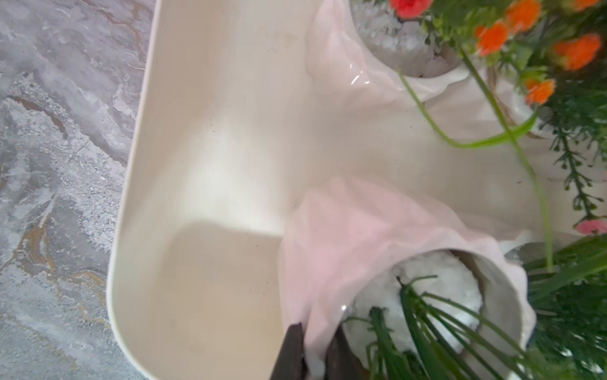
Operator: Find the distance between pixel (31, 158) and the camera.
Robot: About 18.4 cm.
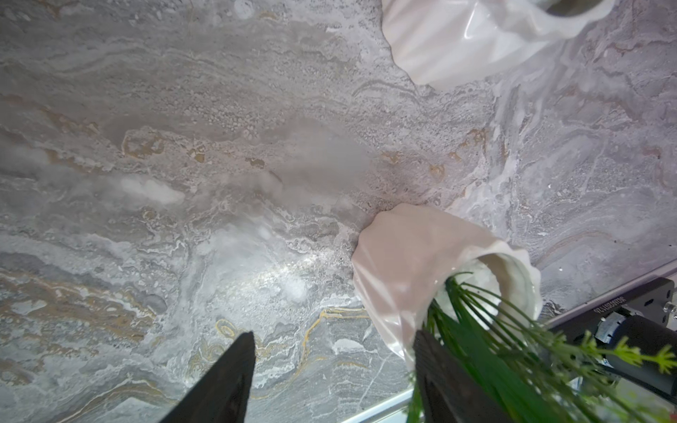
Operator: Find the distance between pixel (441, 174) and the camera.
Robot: About 19.2 cm.
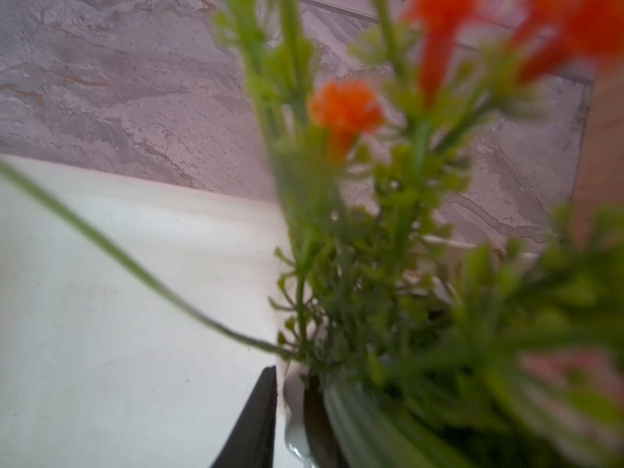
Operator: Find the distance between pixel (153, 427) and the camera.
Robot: About 15.9 cm.
